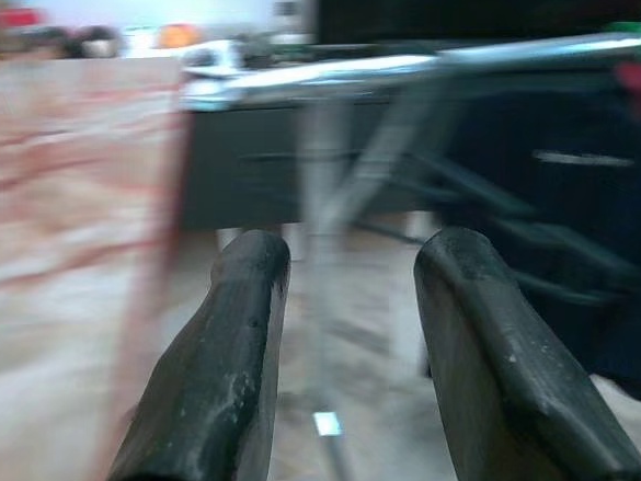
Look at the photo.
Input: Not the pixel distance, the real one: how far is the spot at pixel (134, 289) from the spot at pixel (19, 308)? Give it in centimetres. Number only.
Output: 5.2
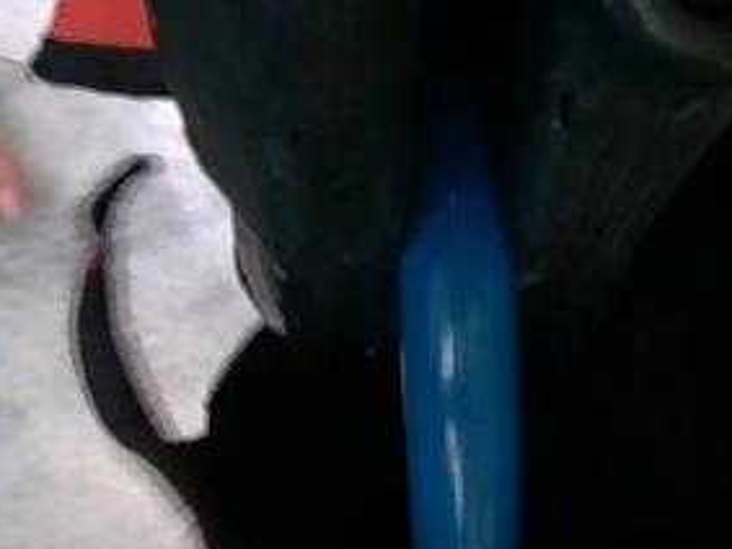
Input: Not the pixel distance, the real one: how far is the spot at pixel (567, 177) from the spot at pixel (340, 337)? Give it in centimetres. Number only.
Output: 2.5
